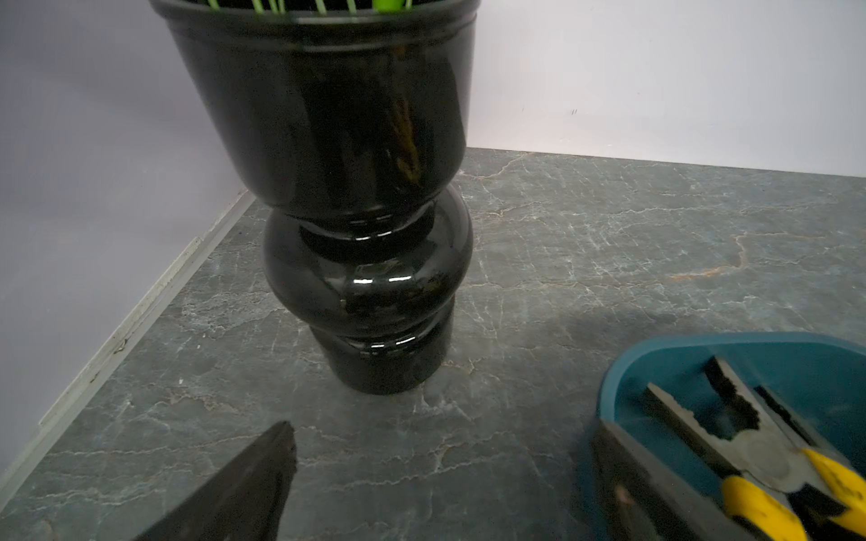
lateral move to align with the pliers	Right by 13.6 cm.
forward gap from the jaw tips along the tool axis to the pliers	0.5 cm.
